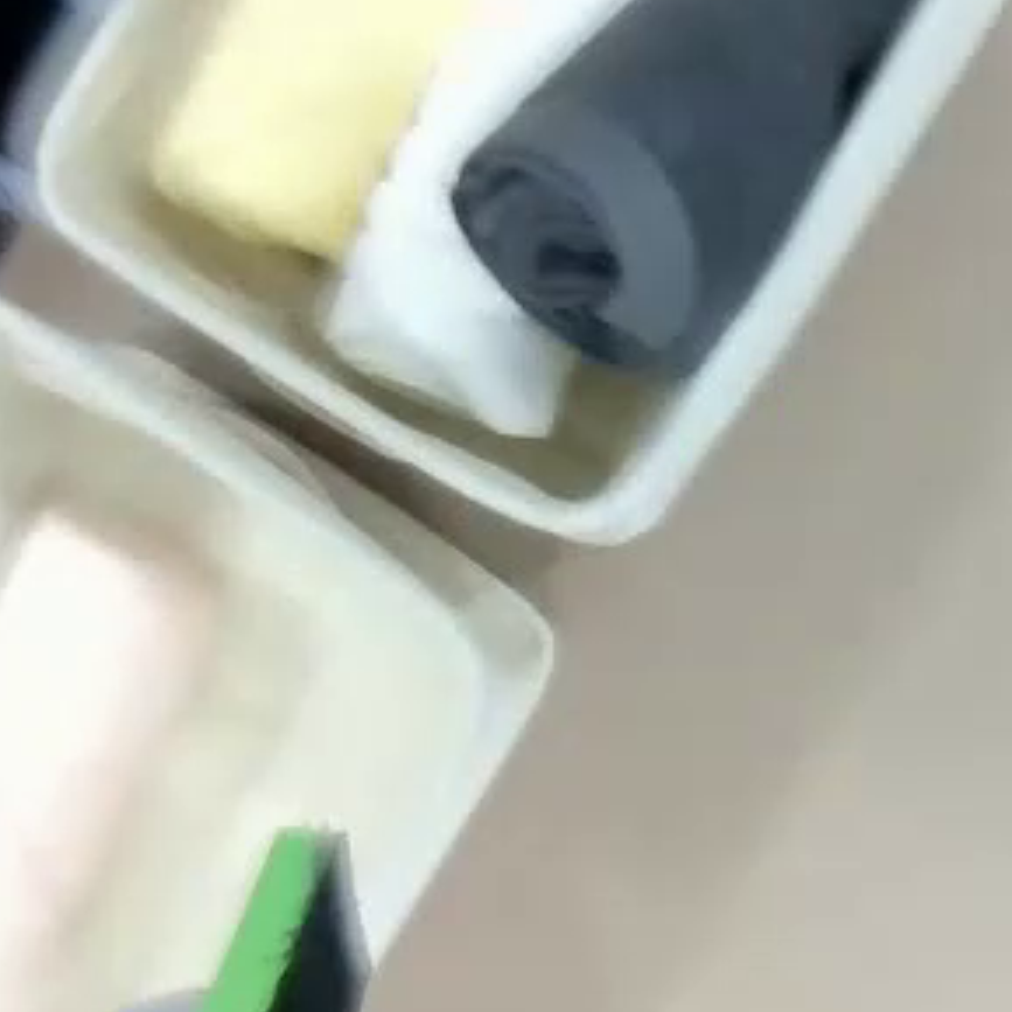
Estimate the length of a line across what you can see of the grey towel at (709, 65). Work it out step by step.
Actual size ≈ 6.9 cm
Edge pixels: (629, 8), (828, 151)
Size in the image = √((828 - 629)² + (151 - 8)²) = 245 px
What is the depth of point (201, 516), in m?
0.413
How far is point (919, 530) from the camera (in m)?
0.460
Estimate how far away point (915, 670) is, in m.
0.458
